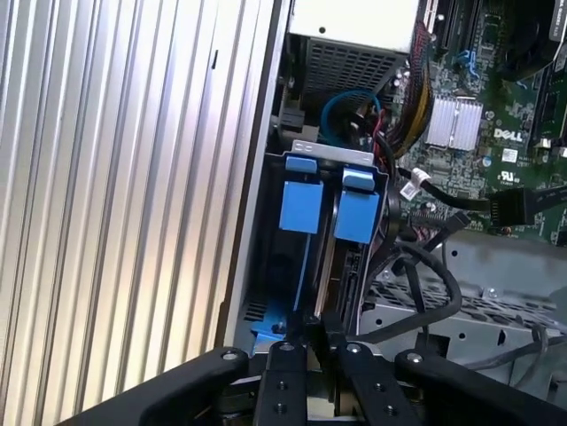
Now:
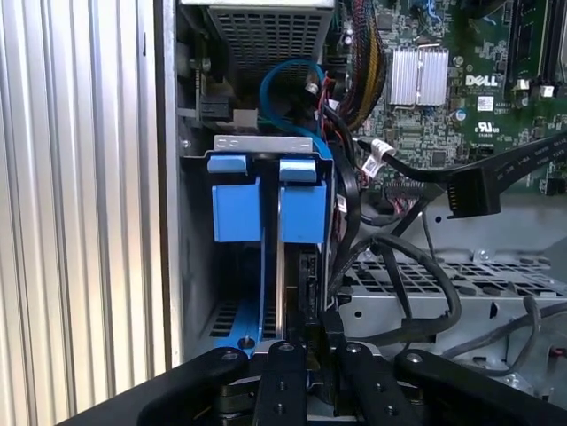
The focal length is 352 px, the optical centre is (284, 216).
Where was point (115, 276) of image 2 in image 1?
[149, 261]
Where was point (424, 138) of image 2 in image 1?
[452, 178]
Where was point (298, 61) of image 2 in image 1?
[359, 92]
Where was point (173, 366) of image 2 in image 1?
[226, 330]
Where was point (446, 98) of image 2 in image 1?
[476, 145]
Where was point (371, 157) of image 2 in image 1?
[410, 183]
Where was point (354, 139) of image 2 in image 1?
[396, 166]
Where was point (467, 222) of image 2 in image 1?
[482, 258]
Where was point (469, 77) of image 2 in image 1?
[497, 130]
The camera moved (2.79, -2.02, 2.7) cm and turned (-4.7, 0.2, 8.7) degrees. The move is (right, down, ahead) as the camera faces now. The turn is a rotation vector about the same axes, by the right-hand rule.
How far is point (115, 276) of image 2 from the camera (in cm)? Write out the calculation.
Match in image 1: (149, 261)
Lens distortion: small
With the camera's turn undone = (149, 261) rotated by (4.7, -0.2, -8.7) degrees = (155, 252)
Disparity in x = 155 - 115 = 40 px
Pixels from centre = 155 - 284 = -129 px
Depth = (focal length * move right - pixels from centre * move ahead) / disparity = (352 * 2.79 - (-129) * 2.7) / 40 = (982.08 - (-348.3)) / 40 = 1330.38 / 40 = 33.3 cm
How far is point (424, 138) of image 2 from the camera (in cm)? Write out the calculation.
Match in image 1: (452, 178)
Lens distortion: small
With the camera's turn undone = (452, 178) rotated by (4.7, -0.2, -8.7) degrees = (443, 123)
Disparity in x = 443 - 424 = 19 px
Pixels from centre = 443 - 284 = 159 px
Depth = (focal length * move right - pixels from centre * move ahead) / disparity = (352 * 2.79 - 159 * 2.7) / 19 = (982.08 - 429.3) / 19 = 552.78 / 19 = 29.1 cm
